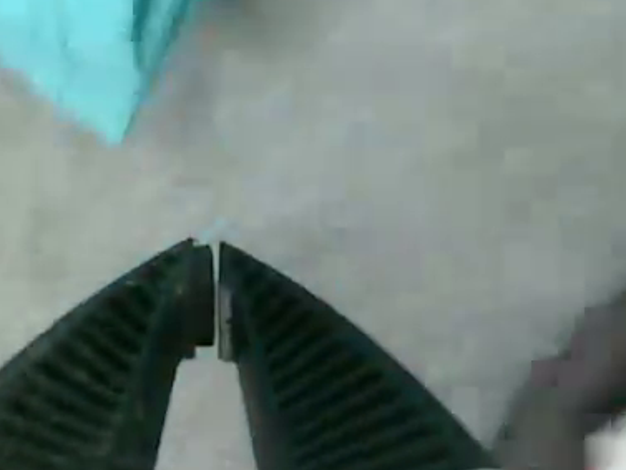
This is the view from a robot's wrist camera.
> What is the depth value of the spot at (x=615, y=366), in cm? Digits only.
20.5
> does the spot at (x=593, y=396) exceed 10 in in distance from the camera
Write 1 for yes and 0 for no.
0
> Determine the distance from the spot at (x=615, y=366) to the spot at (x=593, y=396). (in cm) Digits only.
1.1
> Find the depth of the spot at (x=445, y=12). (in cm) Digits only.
16.2
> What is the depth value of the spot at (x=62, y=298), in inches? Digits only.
8.3
